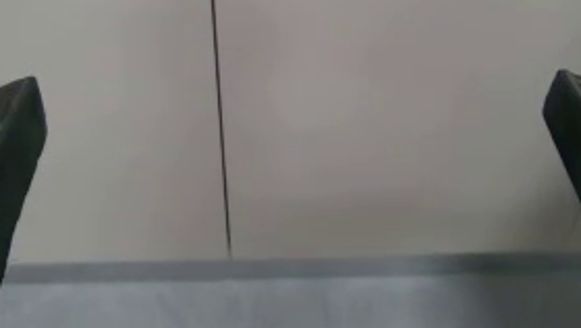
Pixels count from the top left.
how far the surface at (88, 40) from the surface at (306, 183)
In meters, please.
Approximately 0.280 meters.
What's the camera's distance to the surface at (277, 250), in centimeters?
Approximately 82.3 centimeters.
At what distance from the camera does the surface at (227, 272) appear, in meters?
Approximately 0.913 meters.
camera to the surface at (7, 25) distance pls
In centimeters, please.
Approximately 55.7 centimeters.
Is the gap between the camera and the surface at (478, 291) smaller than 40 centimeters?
No.
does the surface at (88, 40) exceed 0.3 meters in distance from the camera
Yes.
